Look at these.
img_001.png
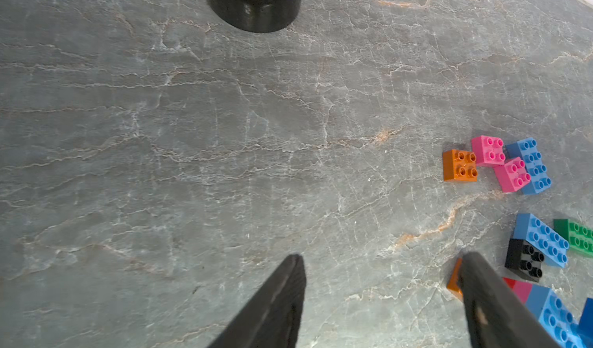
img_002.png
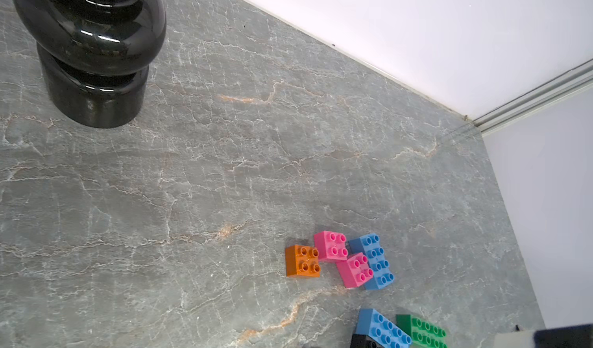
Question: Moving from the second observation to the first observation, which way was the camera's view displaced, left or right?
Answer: left

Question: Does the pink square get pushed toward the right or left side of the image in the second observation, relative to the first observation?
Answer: left

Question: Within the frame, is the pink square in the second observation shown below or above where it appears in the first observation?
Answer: below

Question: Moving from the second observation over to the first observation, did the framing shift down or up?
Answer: down

